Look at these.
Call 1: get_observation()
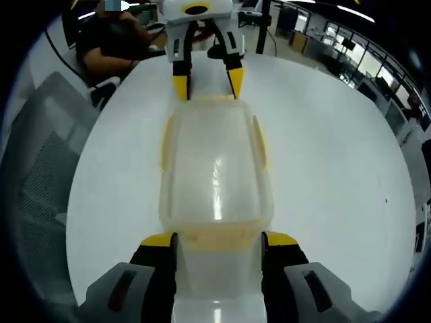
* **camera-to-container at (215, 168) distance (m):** 0.16
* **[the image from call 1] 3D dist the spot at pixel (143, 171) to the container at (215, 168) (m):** 0.09
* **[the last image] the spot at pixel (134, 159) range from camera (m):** 0.16
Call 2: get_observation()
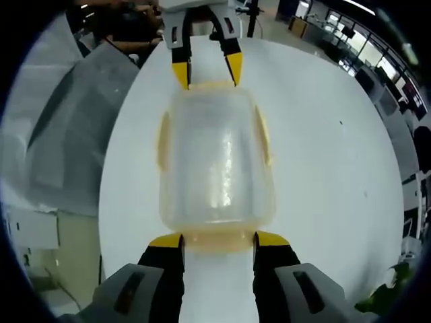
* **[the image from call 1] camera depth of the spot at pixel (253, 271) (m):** 0.11
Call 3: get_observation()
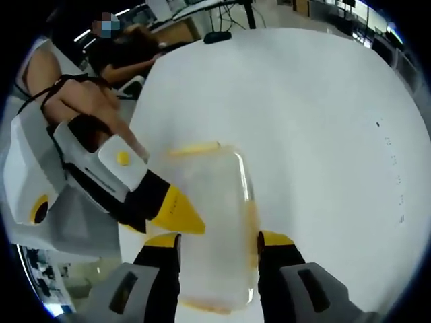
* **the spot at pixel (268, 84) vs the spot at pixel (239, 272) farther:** spot at pixel (268, 84)
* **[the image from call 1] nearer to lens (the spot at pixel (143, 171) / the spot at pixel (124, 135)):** spot at pixel (143, 171)
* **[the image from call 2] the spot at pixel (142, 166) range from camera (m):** 0.23
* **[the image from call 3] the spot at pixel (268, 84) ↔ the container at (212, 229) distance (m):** 0.28
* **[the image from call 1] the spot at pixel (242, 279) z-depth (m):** 0.10
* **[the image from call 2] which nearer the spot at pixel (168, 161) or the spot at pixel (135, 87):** spot at pixel (168, 161)
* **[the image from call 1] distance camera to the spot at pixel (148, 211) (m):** 0.13
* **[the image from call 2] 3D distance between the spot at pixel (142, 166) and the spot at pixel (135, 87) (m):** 0.24
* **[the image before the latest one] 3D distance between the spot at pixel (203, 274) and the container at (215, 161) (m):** 0.19
